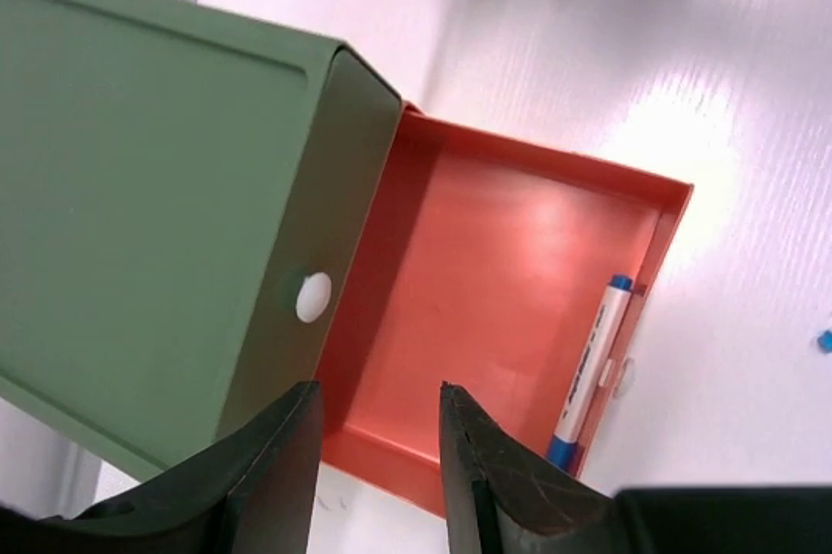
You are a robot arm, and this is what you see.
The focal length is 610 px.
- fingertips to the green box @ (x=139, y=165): 15.5 centimeters
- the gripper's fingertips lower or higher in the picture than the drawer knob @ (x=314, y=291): lower
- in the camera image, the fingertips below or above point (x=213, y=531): above
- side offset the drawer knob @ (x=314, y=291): left 2.8 centimeters
